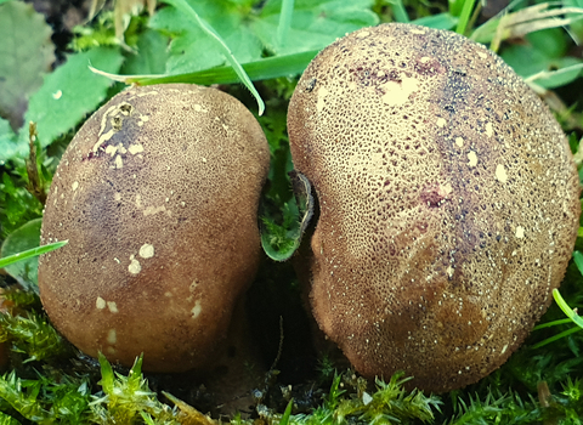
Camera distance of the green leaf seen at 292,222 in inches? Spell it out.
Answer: Five inches
